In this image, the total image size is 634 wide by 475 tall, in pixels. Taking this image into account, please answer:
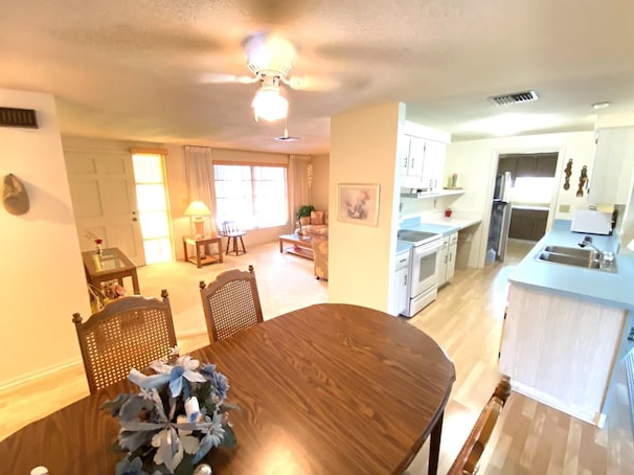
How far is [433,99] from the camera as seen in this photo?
7.64 feet

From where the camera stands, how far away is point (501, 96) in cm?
223

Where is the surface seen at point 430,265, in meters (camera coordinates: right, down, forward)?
(1.39, 0.34, 3.37)

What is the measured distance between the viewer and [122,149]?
183 inches

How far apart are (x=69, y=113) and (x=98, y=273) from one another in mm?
1606

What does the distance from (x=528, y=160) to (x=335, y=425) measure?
8.09m

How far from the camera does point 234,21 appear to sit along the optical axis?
1.12 meters

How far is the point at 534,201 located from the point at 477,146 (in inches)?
138

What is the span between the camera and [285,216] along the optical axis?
7.34 metres

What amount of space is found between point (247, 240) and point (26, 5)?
5.72 m

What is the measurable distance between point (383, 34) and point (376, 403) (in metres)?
1.55

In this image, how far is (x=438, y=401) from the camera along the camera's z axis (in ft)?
3.34

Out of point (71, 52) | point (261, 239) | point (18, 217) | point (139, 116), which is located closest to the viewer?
point (71, 52)

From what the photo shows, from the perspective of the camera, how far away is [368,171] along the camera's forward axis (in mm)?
2699

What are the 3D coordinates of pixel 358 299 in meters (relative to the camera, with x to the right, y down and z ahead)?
(0.45, 0.68, 3.01)

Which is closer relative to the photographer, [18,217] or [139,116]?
[18,217]

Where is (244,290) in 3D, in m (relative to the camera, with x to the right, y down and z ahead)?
(-0.45, 0.32, 1.67)

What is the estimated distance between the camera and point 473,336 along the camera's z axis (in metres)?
2.82

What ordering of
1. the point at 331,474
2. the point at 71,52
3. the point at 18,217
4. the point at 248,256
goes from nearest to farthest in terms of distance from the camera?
the point at 331,474, the point at 71,52, the point at 18,217, the point at 248,256

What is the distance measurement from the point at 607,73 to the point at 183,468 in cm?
292

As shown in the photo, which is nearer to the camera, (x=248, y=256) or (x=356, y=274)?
(x=356, y=274)

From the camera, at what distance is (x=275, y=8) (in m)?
1.04

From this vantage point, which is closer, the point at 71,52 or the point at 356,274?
the point at 71,52
